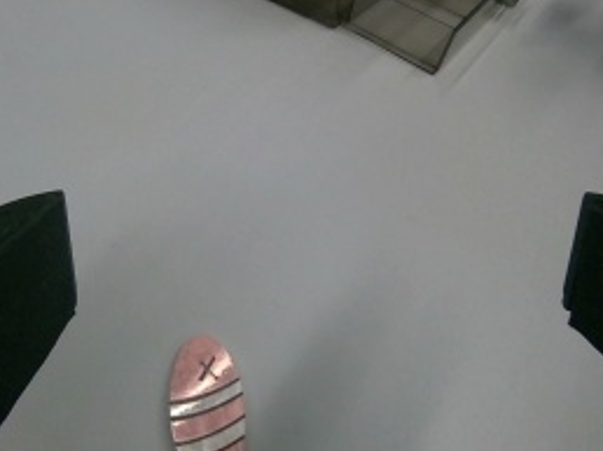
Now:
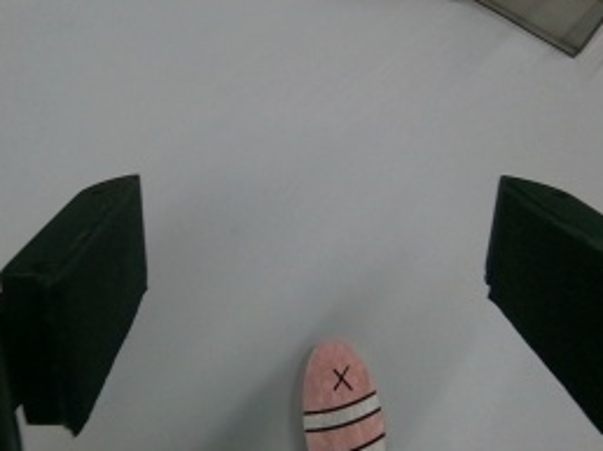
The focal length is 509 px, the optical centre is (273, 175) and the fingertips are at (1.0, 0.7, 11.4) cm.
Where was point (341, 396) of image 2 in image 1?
[206, 385]
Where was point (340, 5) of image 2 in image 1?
[226, 38]
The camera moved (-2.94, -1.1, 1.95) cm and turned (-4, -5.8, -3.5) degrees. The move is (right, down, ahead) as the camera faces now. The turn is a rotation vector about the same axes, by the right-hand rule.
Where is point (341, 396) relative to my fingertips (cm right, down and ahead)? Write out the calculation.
In image 1: (206, 385)
Lens distortion: small
Corrected for the turn = (206, 385) rotated by (4, 5.8, 3.5) degrees = (248, 340)
Disparity in x = 248 − 341 = -93 px
Pixels from centre = 248 − 273 = -25 px
Depth = (focal length × move right − pixels from centre × move ahead) ÷ disparity = (509 × (-2.94) − (-25) × 1.95) ÷ (-93) = (-1496.46 − (-48.75)) ÷ (-93) = -1447.71 ÷ (-93) = 15.6 cm
Right of the camera = (x − centre x) × depth ÷ focal length = (341 − 273) × 15.6 ÷ 509 = 2.1 cm
Down from the camera = (y − centre y) × depth ÷ focal length = (396 − 175) × 15.6 ÷ 509 = 6.8 cm
Offset = (right, down, depth) − fingertips = (2.1, 6.8, 15.6) − (1.0, 0.7, 11.4) = (1.1, 6.1, 4.2) cm
Between the fingers? no
